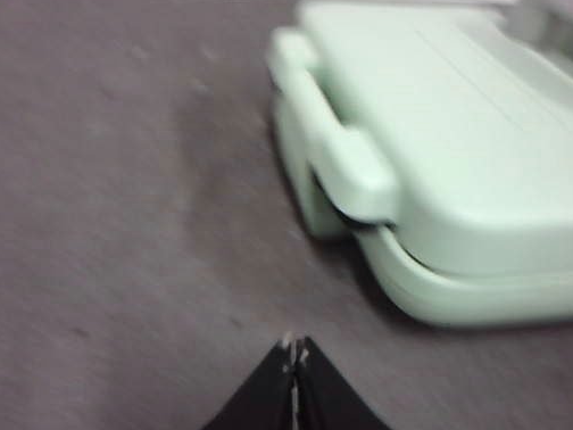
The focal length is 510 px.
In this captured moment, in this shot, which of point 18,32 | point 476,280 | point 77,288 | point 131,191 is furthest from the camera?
point 18,32

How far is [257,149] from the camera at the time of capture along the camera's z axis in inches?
15.26

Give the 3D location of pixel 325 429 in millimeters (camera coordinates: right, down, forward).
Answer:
(6, 34, 81)

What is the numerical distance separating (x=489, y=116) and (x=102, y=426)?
0.757ft

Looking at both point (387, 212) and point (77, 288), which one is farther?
point (77, 288)

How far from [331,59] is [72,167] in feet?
0.600

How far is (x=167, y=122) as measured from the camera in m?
0.406

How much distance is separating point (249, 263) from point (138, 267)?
0.061 metres

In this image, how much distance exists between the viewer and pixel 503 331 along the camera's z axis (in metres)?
0.269

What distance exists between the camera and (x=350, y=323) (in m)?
0.265

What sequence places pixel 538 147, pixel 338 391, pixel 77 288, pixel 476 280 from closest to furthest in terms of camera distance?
pixel 338 391, pixel 476 280, pixel 538 147, pixel 77 288

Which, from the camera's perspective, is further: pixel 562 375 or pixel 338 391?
pixel 562 375

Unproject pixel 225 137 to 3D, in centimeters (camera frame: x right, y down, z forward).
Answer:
(-4.6, -5.9, 39.7)

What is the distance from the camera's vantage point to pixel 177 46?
0.525 m

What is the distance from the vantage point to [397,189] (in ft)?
0.748

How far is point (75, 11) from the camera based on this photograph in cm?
57.3

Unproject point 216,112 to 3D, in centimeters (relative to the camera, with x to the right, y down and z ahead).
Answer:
(-5.7, -8.4, 42.6)

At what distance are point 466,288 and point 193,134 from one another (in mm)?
246

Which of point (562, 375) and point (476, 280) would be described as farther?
point (562, 375)

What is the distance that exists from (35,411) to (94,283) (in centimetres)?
7.2

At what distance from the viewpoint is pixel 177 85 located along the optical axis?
1.495ft

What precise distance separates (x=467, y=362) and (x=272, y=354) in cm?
17.4

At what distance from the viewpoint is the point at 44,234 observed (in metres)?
0.295
